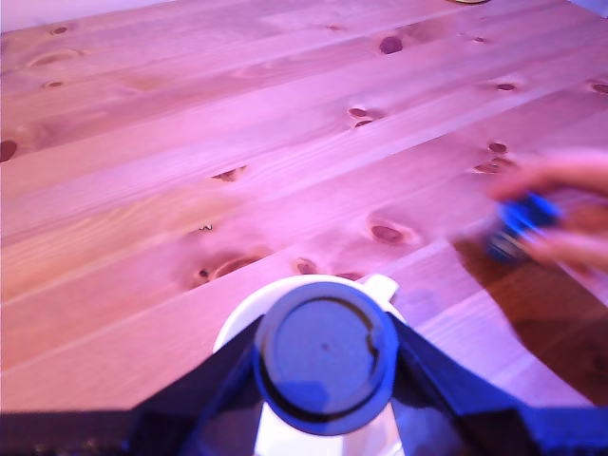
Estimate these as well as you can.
(1) Let me check the distance from the coffee capsule seen at (325, 343) to pixel (495, 26). I need it in inches.
Solution: 22.7
(2) How far away does the coffee capsule seen at (325, 343) sit from the point where this was shot (inches)?
Solution: 4.0
(3) delta depth pixel (443, 126) vs pixel (263, 442) (inches)?
Solution: 7.3
